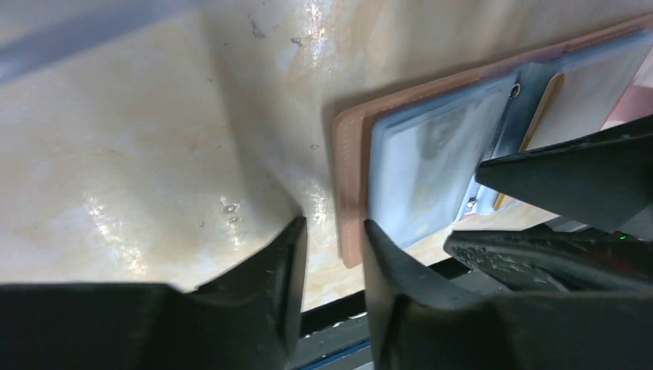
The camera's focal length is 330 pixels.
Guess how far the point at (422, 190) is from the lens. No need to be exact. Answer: approx. 15 cm
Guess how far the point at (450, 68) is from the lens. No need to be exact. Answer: approx. 12 cm
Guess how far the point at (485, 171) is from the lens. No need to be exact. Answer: approx. 16 cm
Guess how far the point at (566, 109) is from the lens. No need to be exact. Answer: approx. 16 cm
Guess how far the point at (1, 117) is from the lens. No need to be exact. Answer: approx. 8 cm
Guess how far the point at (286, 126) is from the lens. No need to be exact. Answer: approx. 11 cm
